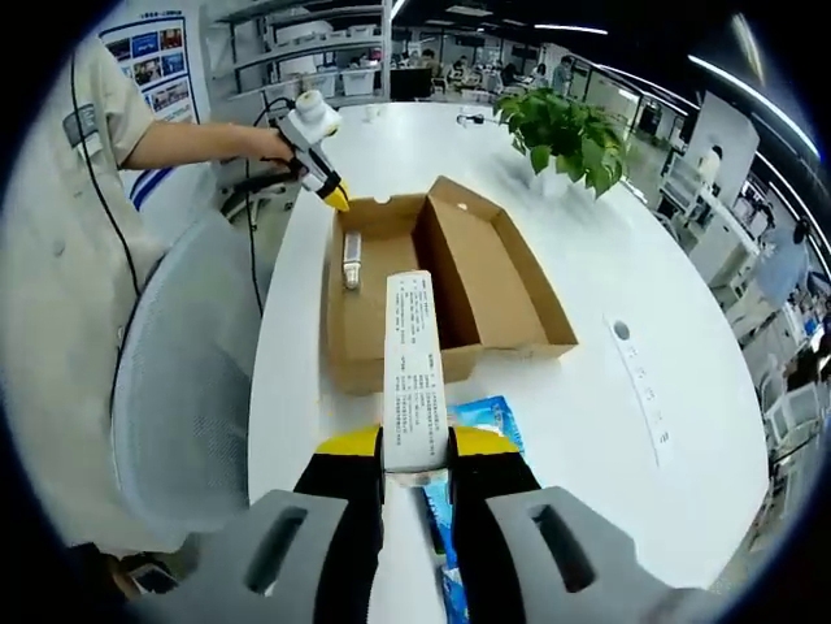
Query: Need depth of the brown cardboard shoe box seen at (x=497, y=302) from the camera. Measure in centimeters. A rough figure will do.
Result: roughly 34 cm
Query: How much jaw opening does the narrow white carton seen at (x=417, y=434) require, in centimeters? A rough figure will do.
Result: roughly 3 cm
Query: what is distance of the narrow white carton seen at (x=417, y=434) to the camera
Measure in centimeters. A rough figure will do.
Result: roughly 11 cm
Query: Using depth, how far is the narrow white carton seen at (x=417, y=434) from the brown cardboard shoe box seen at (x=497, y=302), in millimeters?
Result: roughly 258 mm
